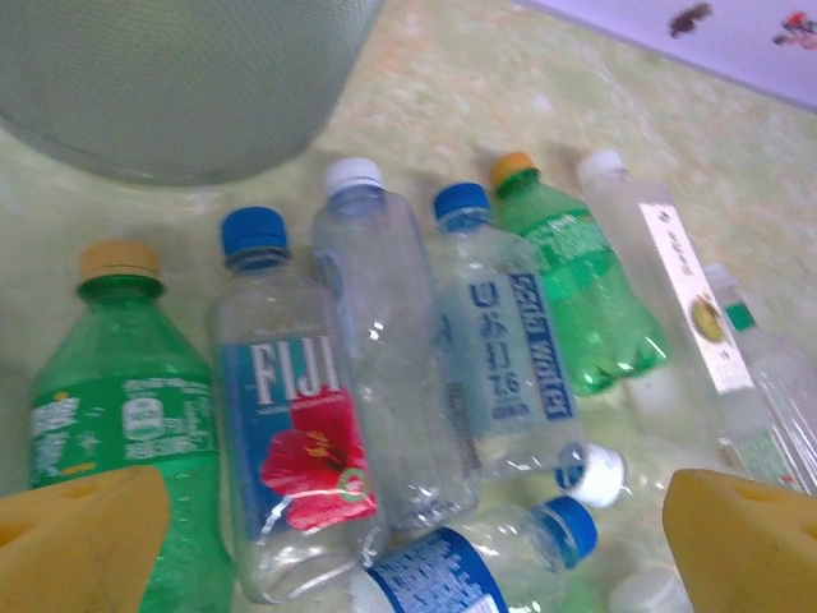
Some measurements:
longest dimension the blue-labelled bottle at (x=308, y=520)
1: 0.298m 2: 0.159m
2
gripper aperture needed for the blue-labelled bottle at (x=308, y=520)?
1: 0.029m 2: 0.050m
2
